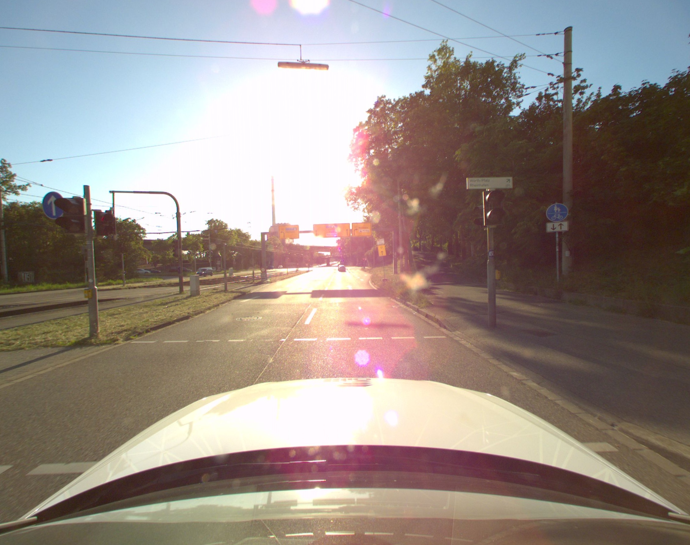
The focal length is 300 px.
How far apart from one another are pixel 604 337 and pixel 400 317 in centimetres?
453

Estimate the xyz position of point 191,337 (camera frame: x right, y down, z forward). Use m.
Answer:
(-3.40, 1.42, 6.57)

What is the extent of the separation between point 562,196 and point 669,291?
6495mm

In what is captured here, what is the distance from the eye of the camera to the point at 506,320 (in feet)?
23.4

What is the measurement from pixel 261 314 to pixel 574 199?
40.5 ft

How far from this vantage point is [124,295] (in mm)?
19847

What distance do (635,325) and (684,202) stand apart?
195 inches

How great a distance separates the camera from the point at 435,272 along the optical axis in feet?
107

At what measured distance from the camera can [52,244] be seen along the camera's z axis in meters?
41.1

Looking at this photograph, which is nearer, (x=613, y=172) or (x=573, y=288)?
(x=573, y=288)

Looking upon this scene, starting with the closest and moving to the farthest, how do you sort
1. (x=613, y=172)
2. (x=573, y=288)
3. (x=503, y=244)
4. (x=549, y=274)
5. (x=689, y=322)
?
(x=689, y=322) → (x=573, y=288) → (x=613, y=172) → (x=549, y=274) → (x=503, y=244)

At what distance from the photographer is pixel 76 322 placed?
8.78 m

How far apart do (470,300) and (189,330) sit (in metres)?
8.82

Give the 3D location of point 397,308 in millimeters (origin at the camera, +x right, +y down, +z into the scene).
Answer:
(1886, 1270, 10764)

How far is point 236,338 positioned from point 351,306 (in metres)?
5.54

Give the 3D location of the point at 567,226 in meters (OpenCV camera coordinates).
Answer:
(8.35, -1.71, 11.18)

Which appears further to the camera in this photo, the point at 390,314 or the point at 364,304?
the point at 364,304

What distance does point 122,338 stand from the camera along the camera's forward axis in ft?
21.6

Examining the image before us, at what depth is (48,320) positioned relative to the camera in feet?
30.4

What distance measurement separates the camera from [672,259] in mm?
8857

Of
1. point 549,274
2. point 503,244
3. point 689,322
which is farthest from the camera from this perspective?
point 503,244

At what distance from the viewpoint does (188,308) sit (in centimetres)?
1107

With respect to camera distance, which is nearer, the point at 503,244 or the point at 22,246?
the point at 503,244
